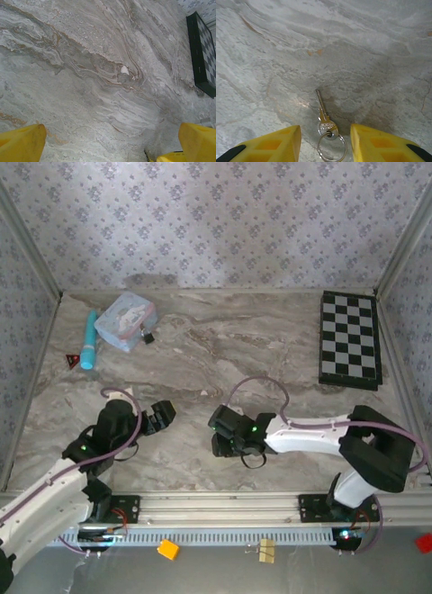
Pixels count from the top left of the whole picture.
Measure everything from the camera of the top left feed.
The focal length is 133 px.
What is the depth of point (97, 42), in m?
0.24
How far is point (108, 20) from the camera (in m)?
0.27
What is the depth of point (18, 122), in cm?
14.0
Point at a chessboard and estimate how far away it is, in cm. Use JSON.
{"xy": [202, 57], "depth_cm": 48.8}
